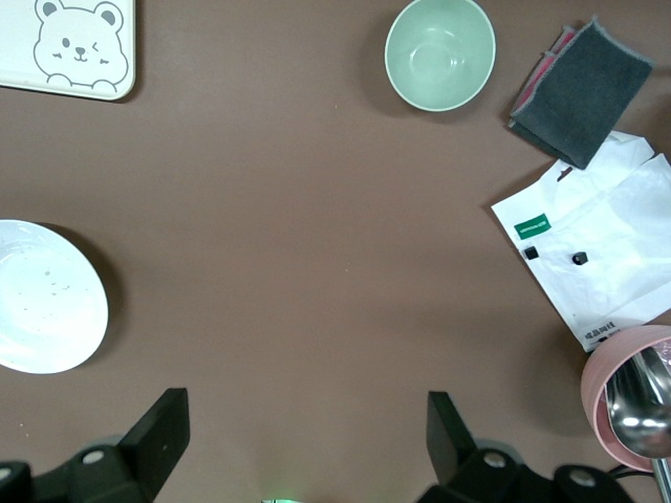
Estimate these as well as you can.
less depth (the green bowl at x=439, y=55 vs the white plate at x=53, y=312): the green bowl
